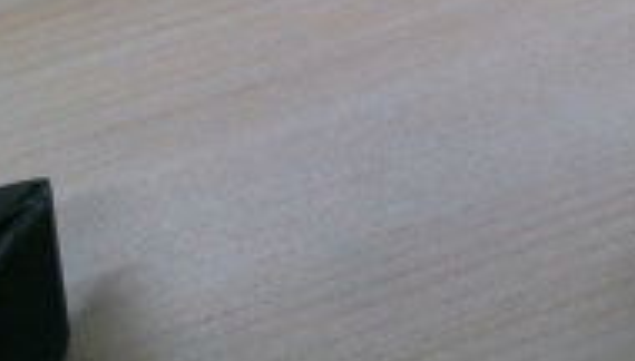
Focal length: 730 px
Q1. which one is more distant point x=75, y=91 or point x=529, y=355
Tell me briefly.
A1. It would be point x=75, y=91.

Q2. Guess how far point x=479, y=58 is from the lens. Tell me briefly.
A2. It's about 11.6 cm away.

Q3. Would you say point x=61, y=335 or point x=355, y=28 is farther from the camera? Tell me briefly.
A3. My answer is point x=355, y=28.

Q4. the depth at point x=616, y=15? Tell me briefly.
A4. Depth: 11.8 cm.

Q5. Estimate, in the real 3D scene, the distance from point x=75, y=91 to point x=479, y=58. Tell me briefly.
A5. Straight line: 6.5 cm.

